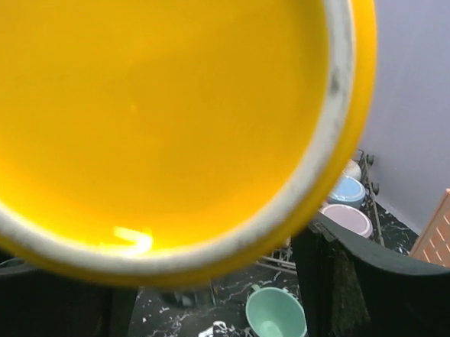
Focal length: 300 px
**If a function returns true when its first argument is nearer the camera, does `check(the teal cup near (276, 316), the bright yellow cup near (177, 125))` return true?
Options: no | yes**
no

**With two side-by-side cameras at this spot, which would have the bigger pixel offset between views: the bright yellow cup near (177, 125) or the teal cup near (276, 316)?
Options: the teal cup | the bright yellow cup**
the bright yellow cup

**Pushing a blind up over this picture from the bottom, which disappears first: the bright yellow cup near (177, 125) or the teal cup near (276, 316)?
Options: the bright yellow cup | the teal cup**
the teal cup

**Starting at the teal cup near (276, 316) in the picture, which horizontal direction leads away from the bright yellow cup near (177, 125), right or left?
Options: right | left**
right

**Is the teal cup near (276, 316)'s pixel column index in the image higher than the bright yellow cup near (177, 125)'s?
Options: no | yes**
yes

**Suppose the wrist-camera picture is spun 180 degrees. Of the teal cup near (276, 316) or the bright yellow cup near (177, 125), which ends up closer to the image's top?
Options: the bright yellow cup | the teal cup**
the teal cup

